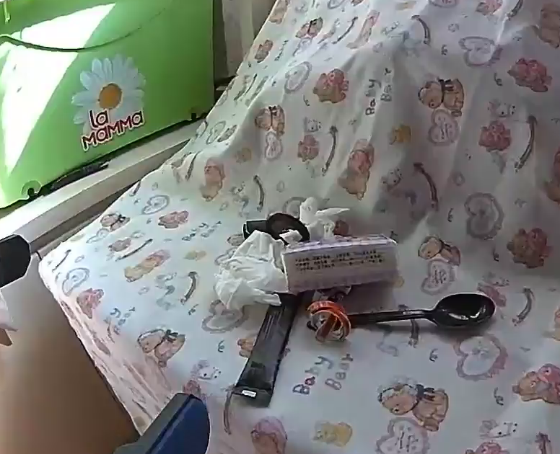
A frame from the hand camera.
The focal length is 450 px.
Pixel (92, 439) lies at roughly 58.7 cm from the camera.
Pixel (222, 3) lies at roughly 68.5 cm from the camera.
Pixel (309, 181) lies at roughly 39.6 cm from the camera.
Pixel (141, 83) lies at roughly 59.0 cm from the camera.
Pixel (495, 73) lies at roughly 28.3 cm from the camera.
